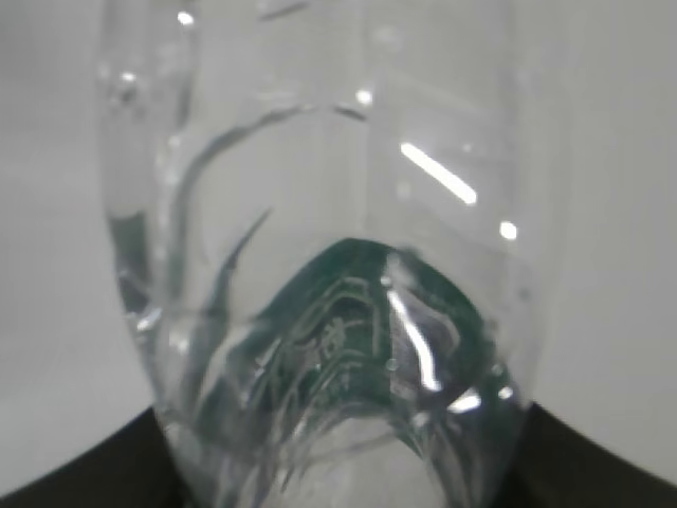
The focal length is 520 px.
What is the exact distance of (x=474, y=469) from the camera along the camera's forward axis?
0.083 meters

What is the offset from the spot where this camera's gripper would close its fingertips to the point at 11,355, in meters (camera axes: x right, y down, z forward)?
(-0.143, 0.027, 0.108)

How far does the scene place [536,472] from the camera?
65 millimetres

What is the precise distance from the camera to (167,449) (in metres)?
0.073

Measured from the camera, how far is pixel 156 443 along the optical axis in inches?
2.88

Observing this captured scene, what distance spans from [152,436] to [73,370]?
0.223 m

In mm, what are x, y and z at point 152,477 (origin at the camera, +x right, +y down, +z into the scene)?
(-23, 30, 65)

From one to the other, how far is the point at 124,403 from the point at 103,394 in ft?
0.073

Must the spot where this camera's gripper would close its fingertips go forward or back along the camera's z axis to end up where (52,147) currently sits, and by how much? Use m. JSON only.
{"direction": "forward", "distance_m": 0.110}

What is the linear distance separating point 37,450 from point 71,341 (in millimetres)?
53

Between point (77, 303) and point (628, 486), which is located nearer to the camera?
point (628, 486)

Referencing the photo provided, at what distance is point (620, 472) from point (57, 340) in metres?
0.255

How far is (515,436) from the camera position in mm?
75

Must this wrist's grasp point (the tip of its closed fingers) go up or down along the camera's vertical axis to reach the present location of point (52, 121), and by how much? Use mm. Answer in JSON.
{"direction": "up", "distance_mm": 75}

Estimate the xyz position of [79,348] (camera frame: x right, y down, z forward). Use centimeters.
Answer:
(-13.4, 5.8, 26.8)

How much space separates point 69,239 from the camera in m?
0.249

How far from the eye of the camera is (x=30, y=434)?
0.807ft

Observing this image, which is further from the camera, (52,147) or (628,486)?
(52,147)

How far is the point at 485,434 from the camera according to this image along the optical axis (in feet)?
0.250

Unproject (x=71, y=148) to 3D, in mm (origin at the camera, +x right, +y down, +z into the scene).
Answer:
(-124, -40, 241)

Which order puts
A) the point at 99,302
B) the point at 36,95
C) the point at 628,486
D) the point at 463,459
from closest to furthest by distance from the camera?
1. the point at 628,486
2. the point at 463,459
3. the point at 36,95
4. the point at 99,302

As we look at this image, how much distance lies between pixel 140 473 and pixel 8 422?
216mm

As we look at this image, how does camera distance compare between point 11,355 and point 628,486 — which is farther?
point 11,355

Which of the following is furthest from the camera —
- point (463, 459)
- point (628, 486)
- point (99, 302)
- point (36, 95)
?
point (99, 302)

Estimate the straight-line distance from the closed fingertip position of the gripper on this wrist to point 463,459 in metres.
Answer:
0.041

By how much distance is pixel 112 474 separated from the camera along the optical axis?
0.065 meters

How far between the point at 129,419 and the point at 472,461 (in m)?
0.286
